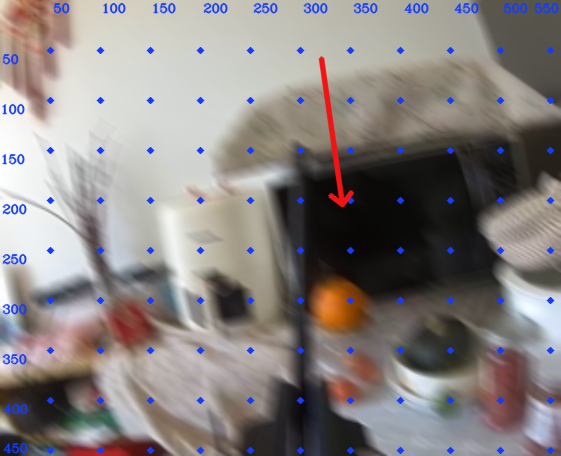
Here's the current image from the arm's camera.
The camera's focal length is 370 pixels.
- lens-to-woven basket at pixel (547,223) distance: 35.2 cm
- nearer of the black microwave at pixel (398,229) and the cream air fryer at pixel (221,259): the black microwave
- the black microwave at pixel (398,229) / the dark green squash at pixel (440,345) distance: 22.0 cm
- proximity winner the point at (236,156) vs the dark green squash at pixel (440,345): the dark green squash at pixel (440,345)
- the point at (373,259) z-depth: 61.6 cm
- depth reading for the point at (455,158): 57.0 cm
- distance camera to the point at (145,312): 79.8 cm
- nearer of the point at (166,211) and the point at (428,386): the point at (428,386)
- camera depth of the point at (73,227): 99.9 cm
